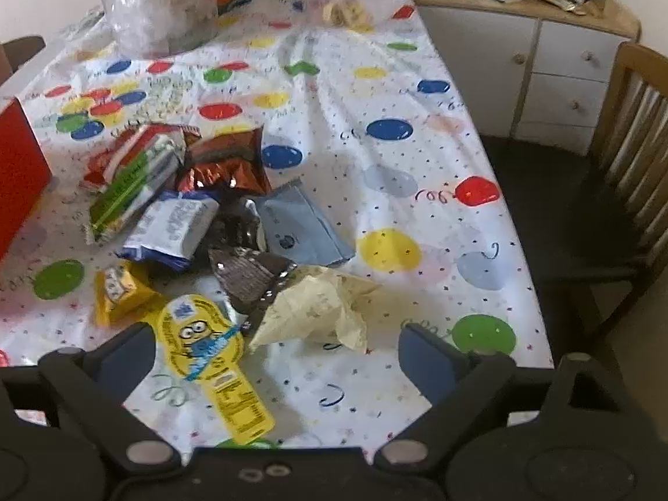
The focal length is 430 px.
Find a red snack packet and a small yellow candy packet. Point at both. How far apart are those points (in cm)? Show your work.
Red snack packet: pixel (228, 160), depth ≈ 35.3 cm
Small yellow candy packet: pixel (202, 346), depth ≈ 28.2 cm
Difference across the image ≈ 13.6 cm
Depth difference = 35.3 - 28.2 = 7.1 cm
Straight-line distance = √(difference across the image² + depth difference²) = √(13.6² + 7.1²) = 15.3 cm
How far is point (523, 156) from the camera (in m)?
0.93
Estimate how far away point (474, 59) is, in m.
0.82
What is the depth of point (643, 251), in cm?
68.6
